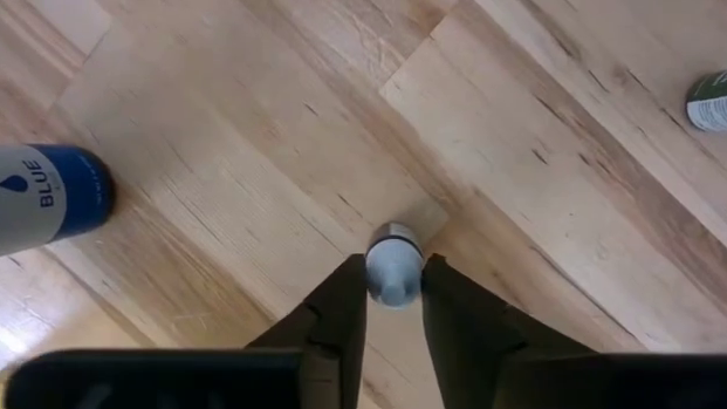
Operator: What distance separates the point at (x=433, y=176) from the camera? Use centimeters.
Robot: Around 13.6 centimeters.
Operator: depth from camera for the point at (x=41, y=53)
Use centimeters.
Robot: Somewhere near 14.2 centimeters.
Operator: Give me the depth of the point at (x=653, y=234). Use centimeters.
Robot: The depth is 13.3 centimeters.
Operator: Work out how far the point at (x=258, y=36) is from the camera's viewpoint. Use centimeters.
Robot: I'd estimate 13.5 centimeters.
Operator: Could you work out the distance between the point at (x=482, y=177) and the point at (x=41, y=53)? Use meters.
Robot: Around 0.170 meters, point to point.
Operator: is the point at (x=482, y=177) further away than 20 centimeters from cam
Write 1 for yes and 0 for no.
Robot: 0
